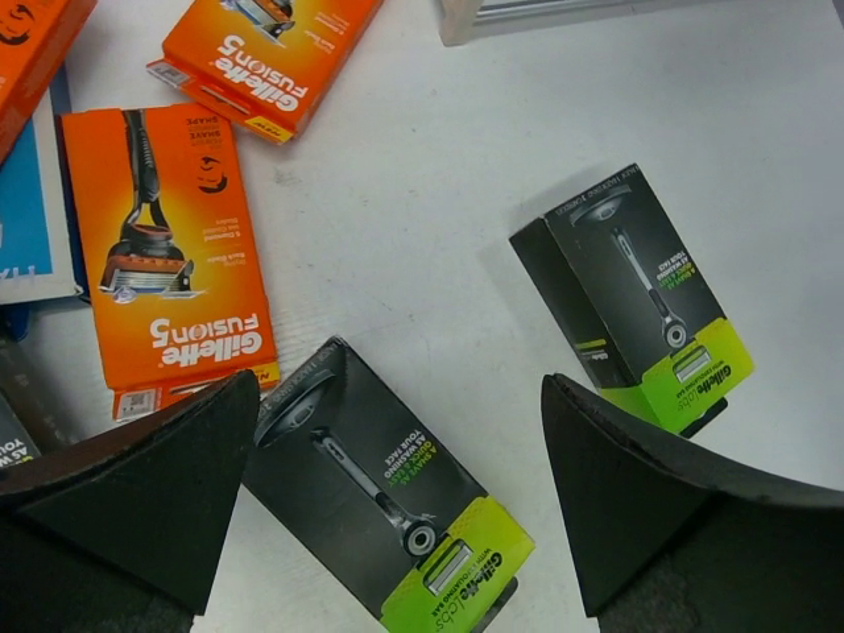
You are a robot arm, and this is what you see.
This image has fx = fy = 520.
- If the orange razor pack at (40,29) rolls and bumps the black-and-lime pack at (611,267), does the black-and-lime pack at (611,267) get pushed left or right as the camera sees it?
- right
- If a plate must go to the right of both the black-and-lime pack at (611,267) and the orange razor pack at (40,29) in the image, which one must it go beside, the black-and-lime pack at (611,267) or the orange razor pack at (40,29)?
- the black-and-lime pack
